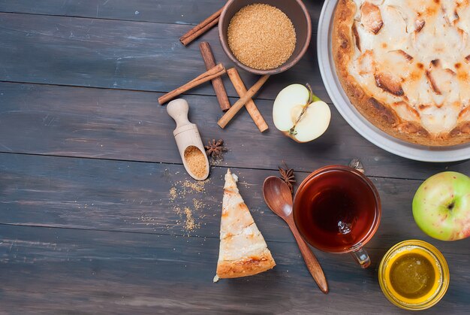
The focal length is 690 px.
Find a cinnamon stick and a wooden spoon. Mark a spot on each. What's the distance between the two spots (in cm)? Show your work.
Cinnamon stick: pixel (217, 80), depth ≈ 73.9 cm
Wooden spoon: pixel (284, 210), depth ≈ 73.3 cm
Offset in the image plane ≈ 15.7 cm
Depth offset = 73.9 − 73.3 = 0.6 cm
Distance = √(offset in the image plane² + depth offset²) = √(15.7² + 0.6²) = 15.7 cm
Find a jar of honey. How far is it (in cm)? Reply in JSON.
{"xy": [414, 275], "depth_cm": 71.3}
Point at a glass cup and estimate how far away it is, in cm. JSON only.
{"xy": [338, 211], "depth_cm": 68.1}
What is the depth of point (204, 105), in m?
0.750
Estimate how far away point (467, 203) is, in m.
0.674
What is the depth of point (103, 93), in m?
0.749
